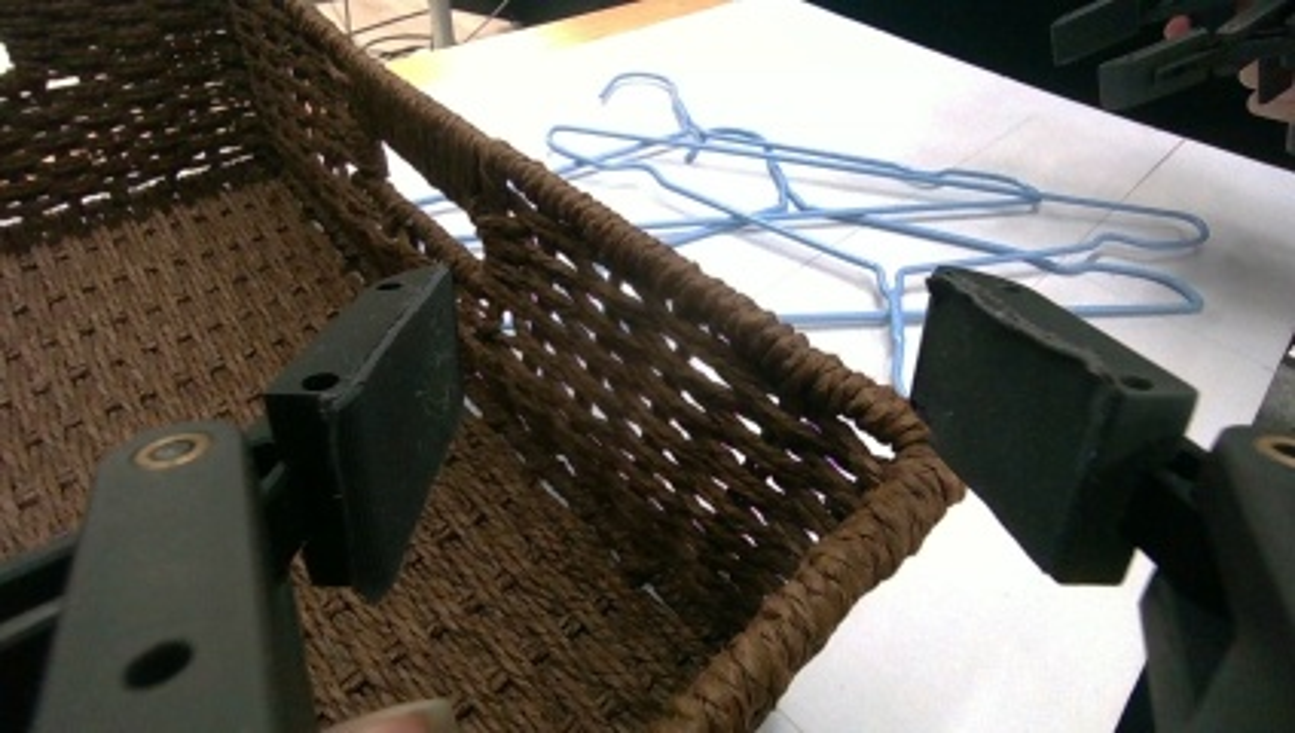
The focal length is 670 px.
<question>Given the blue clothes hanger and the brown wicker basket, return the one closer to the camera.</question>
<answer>The brown wicker basket</answer>
